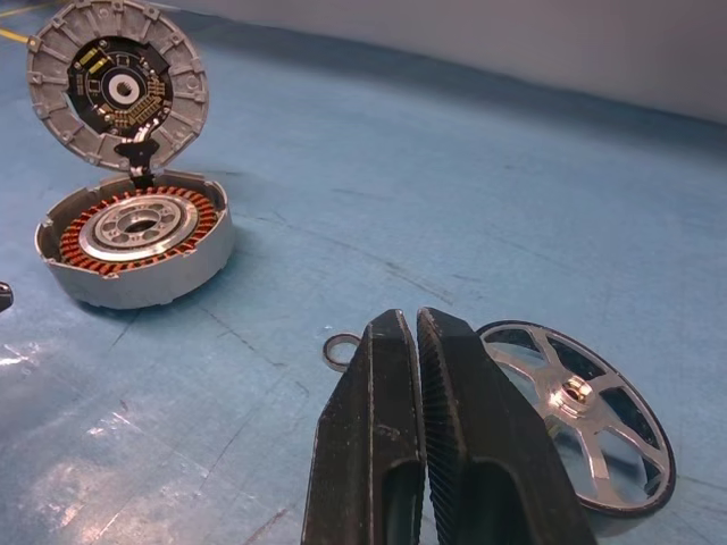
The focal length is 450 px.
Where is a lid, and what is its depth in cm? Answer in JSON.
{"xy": [117, 78], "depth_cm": 26.4}
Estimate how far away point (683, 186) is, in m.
0.354
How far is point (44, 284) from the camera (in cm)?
24.4
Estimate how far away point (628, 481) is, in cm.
18.0
